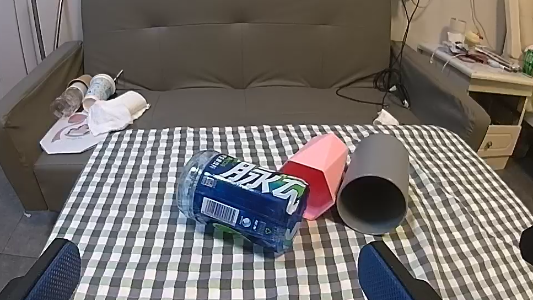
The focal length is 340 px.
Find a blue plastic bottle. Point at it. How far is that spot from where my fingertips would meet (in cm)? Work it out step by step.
Where the fingertips would meet: pixel (218, 235), depth ≈ 13.1 cm
Blue plastic bottle: pixel (257, 202), depth ≈ 27.4 cm
Forward = object depth − fingertip depth = 27.4 − 13.1 = 14.3 cm
Right of the fingertips ≈ 3.1 cm
Down from the fingertips ≈ 1.1 cm
Distance = √(forward² + right² + down²) = √(14.3² + 3.1² + 1.1²) = 14.7 cm
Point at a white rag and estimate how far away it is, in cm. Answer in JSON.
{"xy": [109, 115], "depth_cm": 94.3}
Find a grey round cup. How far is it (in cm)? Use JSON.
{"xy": [373, 195], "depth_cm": 34.2}
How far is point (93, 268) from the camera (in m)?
0.28
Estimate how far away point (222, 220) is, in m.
0.29
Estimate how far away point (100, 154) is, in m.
0.45
